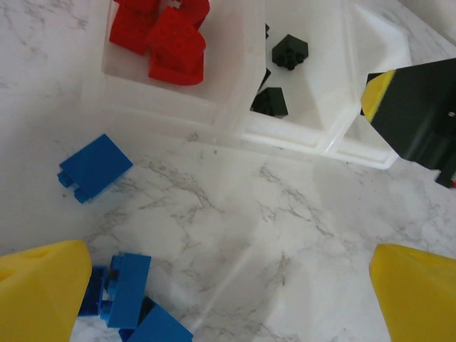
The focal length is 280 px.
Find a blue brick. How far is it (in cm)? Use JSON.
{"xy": [90, 306], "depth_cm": 18.4}
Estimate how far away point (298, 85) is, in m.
0.343
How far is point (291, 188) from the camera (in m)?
0.318
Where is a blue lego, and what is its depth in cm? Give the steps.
Location: (94, 167)
Opposite edges: (78, 151), (107, 186)
Size in pixels = sqrt((107 - 78)**2 + (186 - 151)**2) = 45 px
Actual size ~ 3.2 cm
Depth = focal length * actual size / size in pixels = 280 * 3.2 / 45 = 19.9 cm
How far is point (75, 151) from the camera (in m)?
0.222
